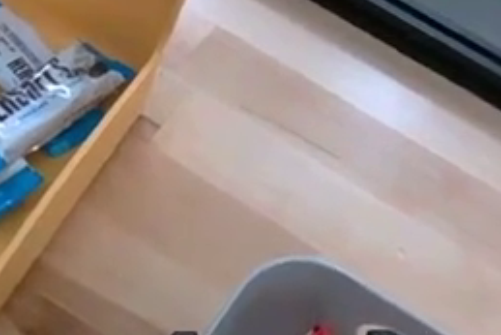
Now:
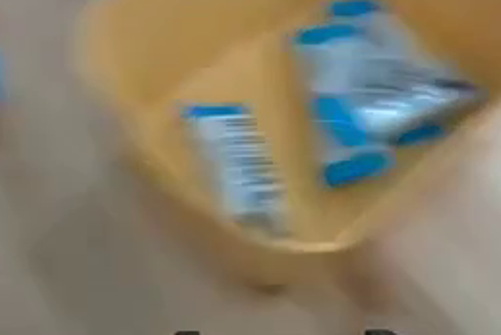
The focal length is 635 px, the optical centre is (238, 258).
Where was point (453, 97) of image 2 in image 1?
[96, 84]
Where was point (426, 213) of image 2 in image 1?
[107, 221]
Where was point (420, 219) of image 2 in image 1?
[102, 230]
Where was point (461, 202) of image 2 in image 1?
[143, 196]
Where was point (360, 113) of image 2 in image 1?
out of view
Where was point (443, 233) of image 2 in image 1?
[131, 237]
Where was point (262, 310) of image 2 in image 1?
out of view
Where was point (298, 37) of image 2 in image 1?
out of view
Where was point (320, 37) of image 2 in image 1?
out of view
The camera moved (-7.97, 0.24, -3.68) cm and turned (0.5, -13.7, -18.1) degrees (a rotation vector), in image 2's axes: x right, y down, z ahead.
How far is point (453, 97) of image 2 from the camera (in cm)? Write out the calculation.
In image 1: (96, 84)
Lens distortion: small
With the camera's turn undone = (96, 84) rotated by (-0.5, 13.7, 18.1) degrees = (307, 81)
Parallax in x = 307 - 453 = -146 px
Pixels from centre = 307 - 238 = 69 px
Depth = (focal length * move right - pixels from centre * move ahead) / parallax = (635 * (-7.97) - 69 * (-3.68)) / (-146) = (-5060.95 - (-253.92)) / (-146) = -4807.03 / (-146) = 32.9 cm
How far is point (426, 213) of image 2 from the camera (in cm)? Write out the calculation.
In image 1: (107, 221)
Lens distortion: small
With the camera's turn undone = (107, 221) rotated by (-0.5, 13.7, 18.1) degrees = (275, 213)
Parallax in x = 275 - 426 = -151 px
Pixels from centre = 275 - 238 = 37 px
Depth = (focal length * move right - pixels from centre * move ahead) / parallax = (635 * (-7.97) - 37 * (-3.68)) / (-151) = (-5060.95 - (-136.16)) / (-151) = -4924.79 / (-151) = 32.6 cm
